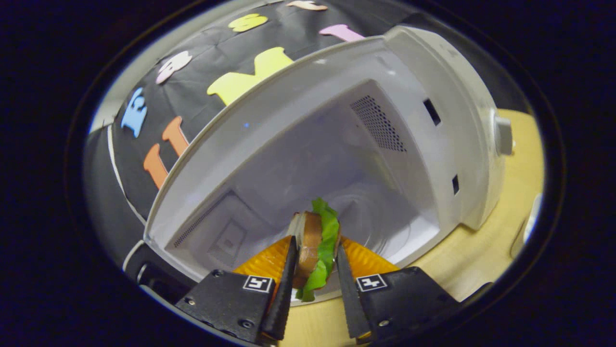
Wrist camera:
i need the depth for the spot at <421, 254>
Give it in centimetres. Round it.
Around 12 cm.
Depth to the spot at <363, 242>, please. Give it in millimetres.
181 mm.
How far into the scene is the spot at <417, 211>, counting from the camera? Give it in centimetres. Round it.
I'd say 16 cm.
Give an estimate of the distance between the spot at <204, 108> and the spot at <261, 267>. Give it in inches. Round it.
They're about 24 in apart.
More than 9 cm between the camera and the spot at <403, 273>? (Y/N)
N
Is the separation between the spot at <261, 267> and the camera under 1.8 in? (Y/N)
N
